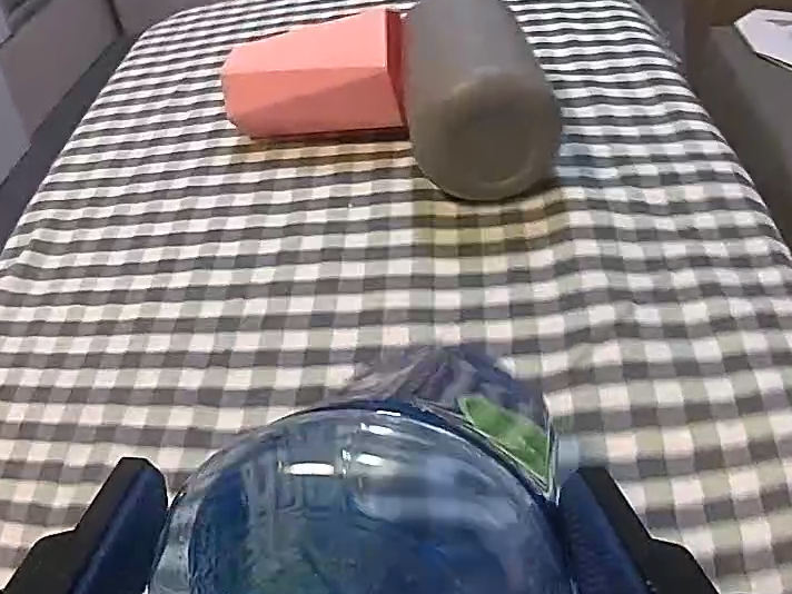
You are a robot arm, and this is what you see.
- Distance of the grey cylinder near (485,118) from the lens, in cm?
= 28
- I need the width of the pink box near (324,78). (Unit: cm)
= 6
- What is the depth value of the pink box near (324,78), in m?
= 0.34
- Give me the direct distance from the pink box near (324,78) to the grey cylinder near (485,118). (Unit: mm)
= 96
